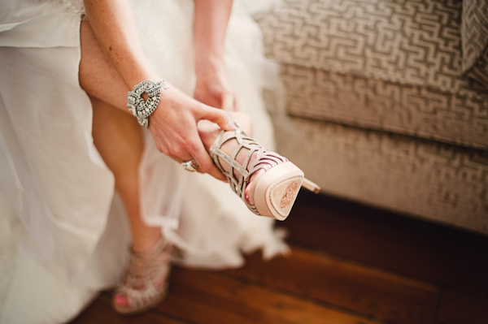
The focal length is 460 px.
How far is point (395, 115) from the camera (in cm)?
83.1
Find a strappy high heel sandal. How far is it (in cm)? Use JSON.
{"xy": [266, 171], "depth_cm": 58.0}
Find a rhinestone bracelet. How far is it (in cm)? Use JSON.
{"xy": [144, 105], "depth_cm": 65.0}
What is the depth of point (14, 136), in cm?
72.8
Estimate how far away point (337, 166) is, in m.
0.94
